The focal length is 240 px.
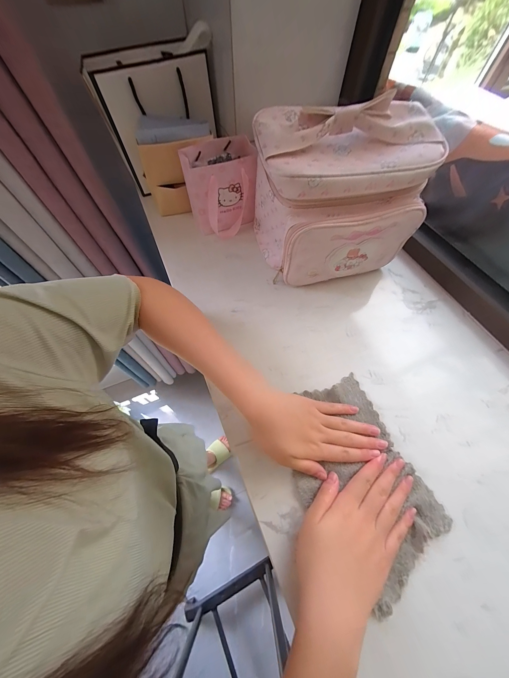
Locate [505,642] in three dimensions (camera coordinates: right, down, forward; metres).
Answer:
(0.225, 0.272, 0.217)

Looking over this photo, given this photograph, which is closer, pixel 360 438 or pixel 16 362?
pixel 16 362

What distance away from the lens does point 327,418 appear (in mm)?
296

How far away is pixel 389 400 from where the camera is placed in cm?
32.0

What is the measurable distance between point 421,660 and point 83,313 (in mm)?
442

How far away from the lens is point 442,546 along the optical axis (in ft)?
0.820

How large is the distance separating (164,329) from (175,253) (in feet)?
0.846

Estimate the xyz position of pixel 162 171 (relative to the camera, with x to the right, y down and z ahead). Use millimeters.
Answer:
(-172, -316, 455)

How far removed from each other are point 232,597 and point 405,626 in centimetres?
107.6

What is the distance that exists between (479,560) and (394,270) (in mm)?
384

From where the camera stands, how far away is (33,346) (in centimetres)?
20.9

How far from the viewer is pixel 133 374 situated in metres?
1.128

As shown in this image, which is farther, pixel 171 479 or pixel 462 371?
pixel 171 479

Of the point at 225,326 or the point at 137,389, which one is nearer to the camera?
the point at 225,326

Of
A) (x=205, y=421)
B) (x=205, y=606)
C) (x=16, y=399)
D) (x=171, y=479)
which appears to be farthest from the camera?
(x=205, y=421)

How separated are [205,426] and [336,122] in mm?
1323

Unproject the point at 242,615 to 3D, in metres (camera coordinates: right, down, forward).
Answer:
(-0.046, 1.105, 0.968)

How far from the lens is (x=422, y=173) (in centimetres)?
29.9

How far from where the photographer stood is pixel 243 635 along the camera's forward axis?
36.46 inches

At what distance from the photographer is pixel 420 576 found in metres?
0.240

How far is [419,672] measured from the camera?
20.9cm

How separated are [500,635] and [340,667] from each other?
0.547ft

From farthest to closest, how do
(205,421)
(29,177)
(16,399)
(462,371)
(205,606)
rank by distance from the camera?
1. (205,421)
2. (205,606)
3. (29,177)
4. (462,371)
5. (16,399)
